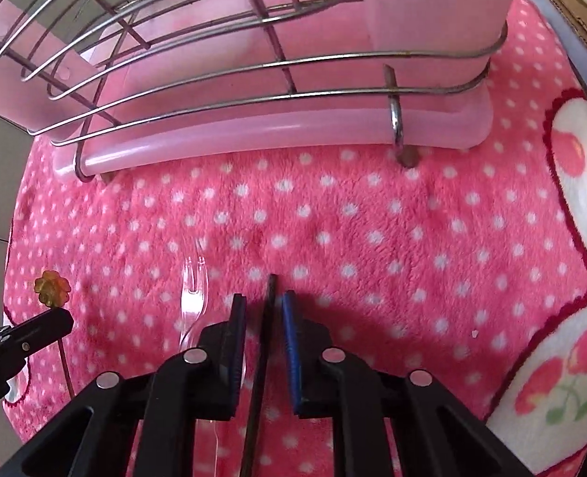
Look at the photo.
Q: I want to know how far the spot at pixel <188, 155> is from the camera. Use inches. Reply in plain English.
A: 4.8 in.
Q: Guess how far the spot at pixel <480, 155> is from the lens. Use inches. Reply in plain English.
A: It's 4.7 in away.
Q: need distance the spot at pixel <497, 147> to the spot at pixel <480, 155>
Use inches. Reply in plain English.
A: approx 0.6 in
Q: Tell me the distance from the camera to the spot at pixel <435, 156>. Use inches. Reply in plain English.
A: Somewhere near 5.0 in.
